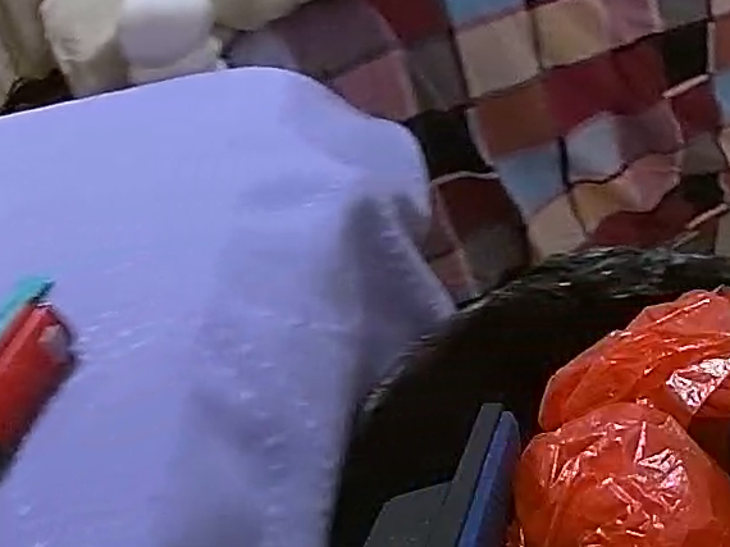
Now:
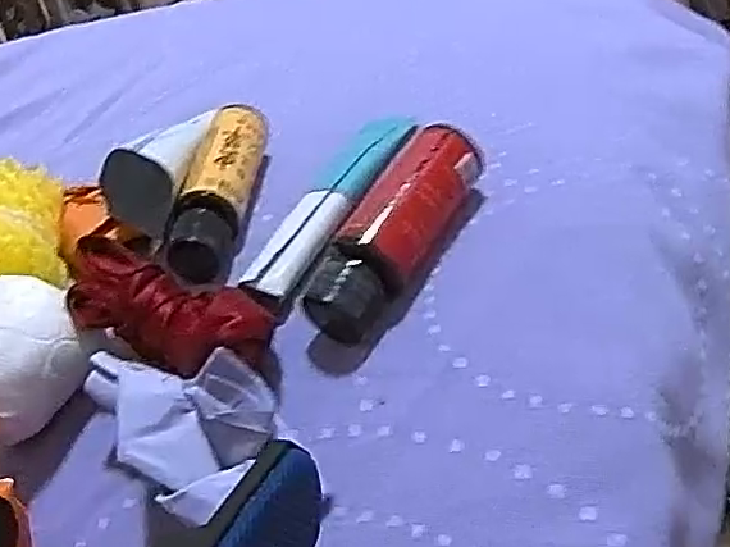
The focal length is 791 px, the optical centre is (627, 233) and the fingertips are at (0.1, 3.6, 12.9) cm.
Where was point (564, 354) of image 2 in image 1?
[99, 521]
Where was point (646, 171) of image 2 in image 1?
[217, 328]
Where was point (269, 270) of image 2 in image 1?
out of view
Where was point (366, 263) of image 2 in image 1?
out of view
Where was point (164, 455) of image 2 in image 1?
out of view
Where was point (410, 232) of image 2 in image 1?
[4, 403]
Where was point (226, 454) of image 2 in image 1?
out of view
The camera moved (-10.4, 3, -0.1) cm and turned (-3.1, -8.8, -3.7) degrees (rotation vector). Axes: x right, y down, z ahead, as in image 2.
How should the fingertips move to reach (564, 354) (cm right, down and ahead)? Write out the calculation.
Same point in image 1: (99, 521)
Lens distortion: too large to triangulate
Depth ≈ 19.4 cm
Right of the camera = (x - centre x) × depth / focal length = (564 - 627) × 19.4 / 791 = -1.5 cm
Down from the camera = (y - centre y) × depth / focal length = (354 - 233) × 19.4 / 791 = 3.0 cm
From the fingertips = (right, down, depth) - fingertips = (-1.5, 3.0, 19.4) - (0.1, 3.6, 12.9) = (-1.6, -0.6, 6.5) cm
Would closing now pinch that exact spot? no
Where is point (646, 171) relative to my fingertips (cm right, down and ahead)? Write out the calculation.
Same point in image 1: (217, 328)
Lens distortion: too large to triangulate
Depth ≈ 25.3 cm
Right of the camera = (x - centre x) × depth / focal length = (646 - 627) × 25.3 / 791 = 0.6 cm
Down from the camera = (y - centre y) × depth / focal length = (171 - 233) × 25.3 / 791 = -2.0 cm
From the fingertips = (right, down, depth) - fingertips = (0.6, -2.0, 25.3) - (0.1, 3.6, 12.9) = (0.5, -5.6, 12.4) cm
Would closing now pinch that exact spot? no
